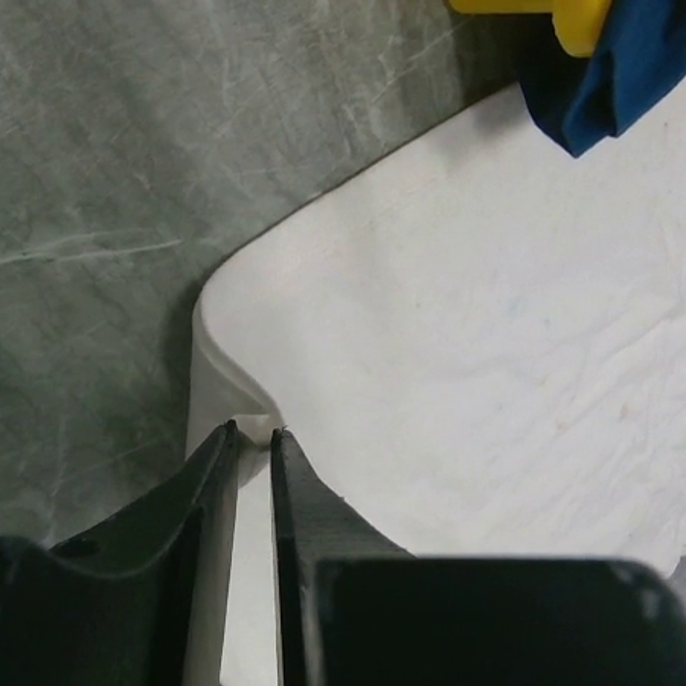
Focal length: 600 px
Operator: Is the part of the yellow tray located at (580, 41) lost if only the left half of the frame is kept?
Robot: Yes.
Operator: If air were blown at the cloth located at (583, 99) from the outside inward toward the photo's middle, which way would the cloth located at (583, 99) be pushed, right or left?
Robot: Left.
